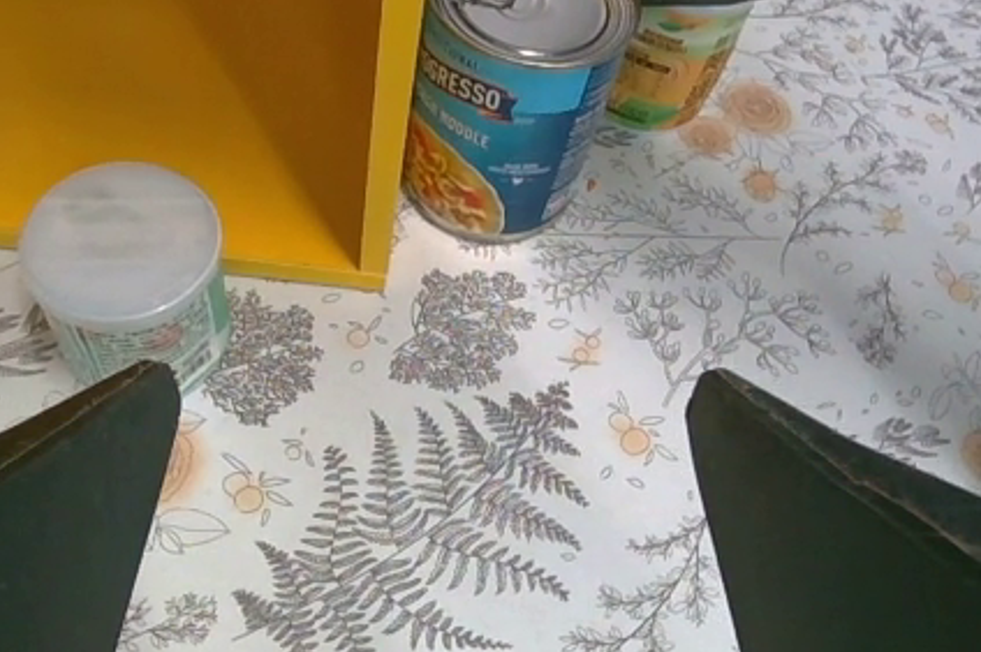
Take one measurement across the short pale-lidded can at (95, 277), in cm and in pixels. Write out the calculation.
Physical span ≈ 6.6 cm
Opposite edges: (19, 277), (223, 277)
Span in pixels = 223 − 19 = 204 px
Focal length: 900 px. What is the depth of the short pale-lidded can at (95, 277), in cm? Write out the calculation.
Distance from the camera = focal length × physical span / span in pixels = 900 × 6.6 / 204 = 29.1 cm
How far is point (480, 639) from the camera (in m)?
0.318
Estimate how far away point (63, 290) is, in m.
0.297
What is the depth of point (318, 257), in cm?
38.7
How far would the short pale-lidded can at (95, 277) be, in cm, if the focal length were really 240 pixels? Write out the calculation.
Distance from the camera = focal length × physical span / span in pixels = 240 × 6.6 / 204 = 7.8 cm
